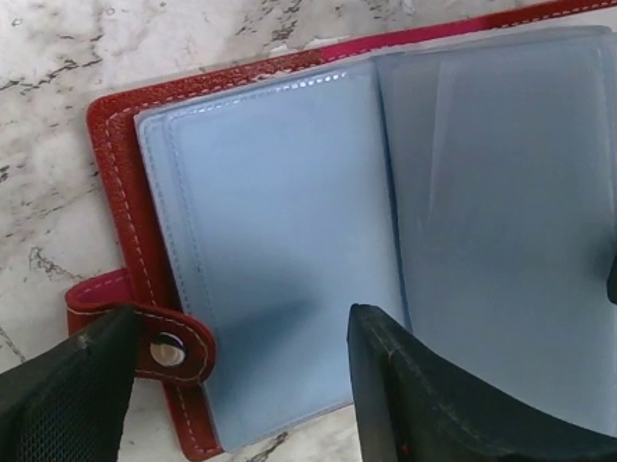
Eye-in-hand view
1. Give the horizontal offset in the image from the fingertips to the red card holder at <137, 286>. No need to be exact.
left: 0.03 m
